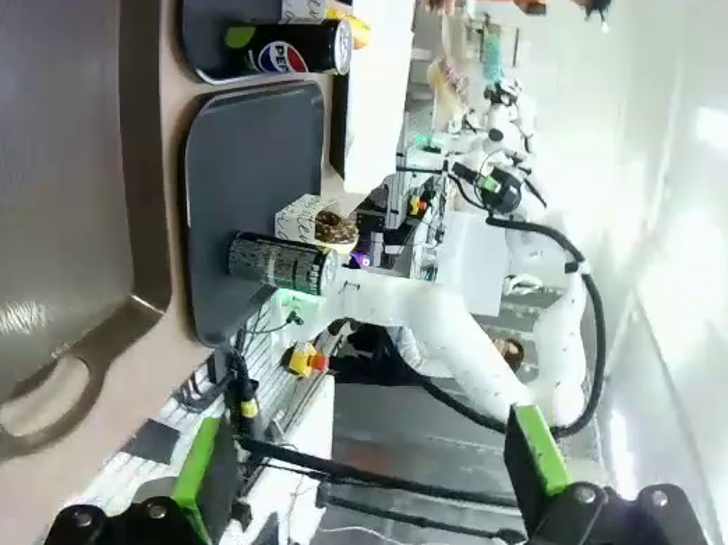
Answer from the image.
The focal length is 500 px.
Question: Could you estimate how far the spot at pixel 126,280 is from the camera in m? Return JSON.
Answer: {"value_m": 0.37}

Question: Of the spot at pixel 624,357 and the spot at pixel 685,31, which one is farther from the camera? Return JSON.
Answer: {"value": "spot at pixel 624,357"}

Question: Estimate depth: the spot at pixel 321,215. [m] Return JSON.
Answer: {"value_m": 0.66}

